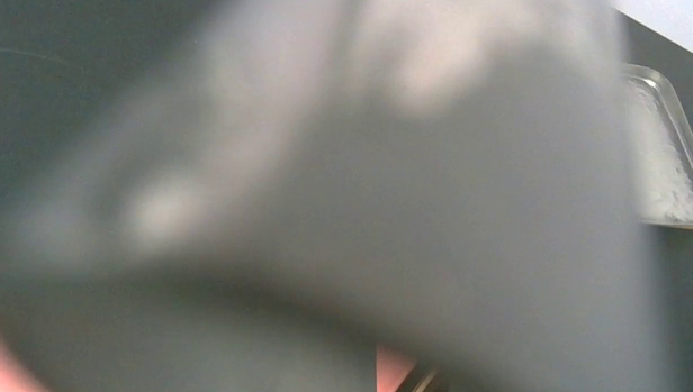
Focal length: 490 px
distance from camera to the surface at (69, 285) (centimeters): 30.5
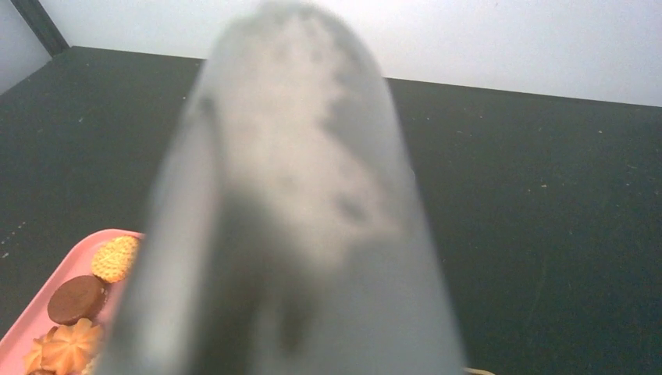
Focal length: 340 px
distance from camera to the surface at (624, 66) (centimeters): 45.8
